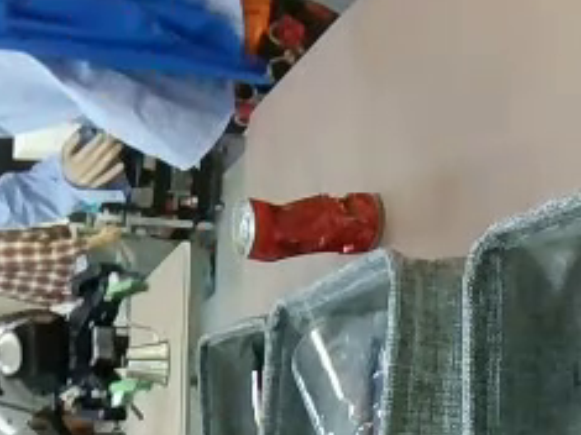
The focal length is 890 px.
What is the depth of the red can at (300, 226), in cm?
75.8
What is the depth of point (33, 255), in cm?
446.2
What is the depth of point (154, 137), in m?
1.234
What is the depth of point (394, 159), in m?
0.741
